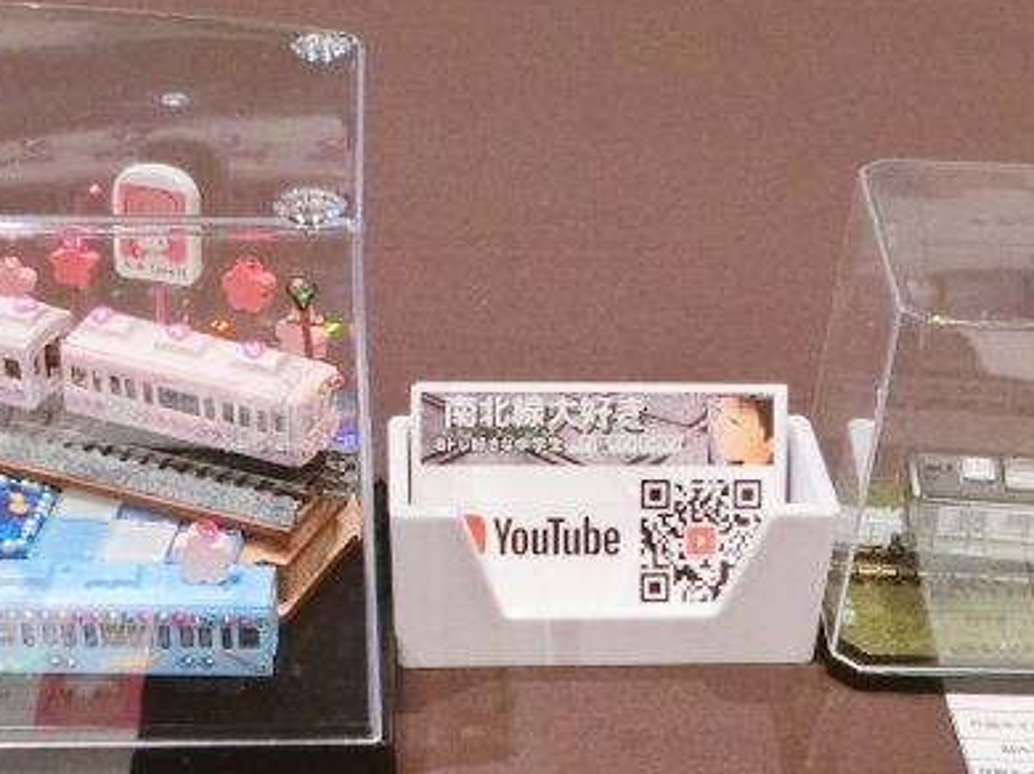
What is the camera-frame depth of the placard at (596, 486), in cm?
47.4
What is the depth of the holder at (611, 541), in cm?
46.4
